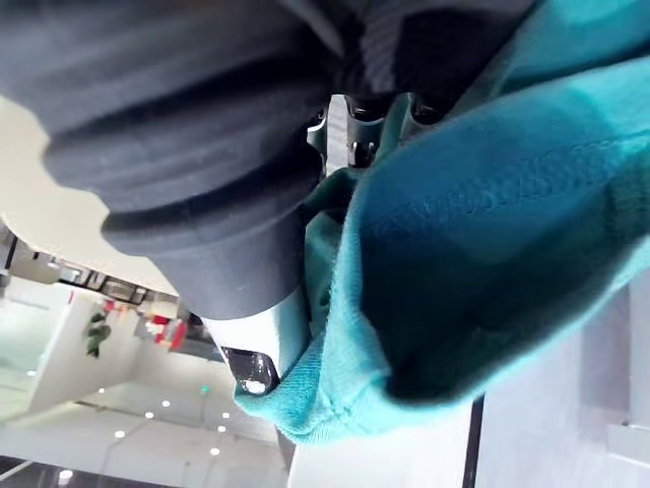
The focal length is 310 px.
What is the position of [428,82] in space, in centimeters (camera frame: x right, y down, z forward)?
(2.2, -3.4, 6.0)

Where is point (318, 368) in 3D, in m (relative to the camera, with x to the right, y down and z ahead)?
(0.000, 0.024, 0.066)

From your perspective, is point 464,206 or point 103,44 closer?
point 103,44

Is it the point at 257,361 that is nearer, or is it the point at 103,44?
the point at 103,44

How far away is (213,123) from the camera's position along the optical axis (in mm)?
39

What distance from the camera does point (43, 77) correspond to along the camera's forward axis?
0.035m

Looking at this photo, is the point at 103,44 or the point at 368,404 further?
the point at 368,404

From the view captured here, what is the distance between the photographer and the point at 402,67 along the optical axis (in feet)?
0.182

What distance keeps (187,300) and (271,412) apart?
1.25 inches

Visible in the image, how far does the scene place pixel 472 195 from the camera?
0.204 feet

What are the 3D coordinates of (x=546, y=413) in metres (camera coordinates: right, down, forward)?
(0.237, 0.163, 0.312)

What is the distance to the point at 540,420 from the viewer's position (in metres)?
0.309

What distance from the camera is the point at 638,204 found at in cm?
5.0

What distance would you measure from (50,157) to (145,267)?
0.406 m

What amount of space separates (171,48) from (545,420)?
420mm

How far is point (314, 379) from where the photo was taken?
0.218ft

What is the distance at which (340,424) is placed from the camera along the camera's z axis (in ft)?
0.204

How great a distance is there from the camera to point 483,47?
0.171 ft

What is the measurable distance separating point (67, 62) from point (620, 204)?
0.276 feet

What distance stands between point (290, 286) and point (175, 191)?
0.092 feet

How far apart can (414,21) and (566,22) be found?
0.94 inches
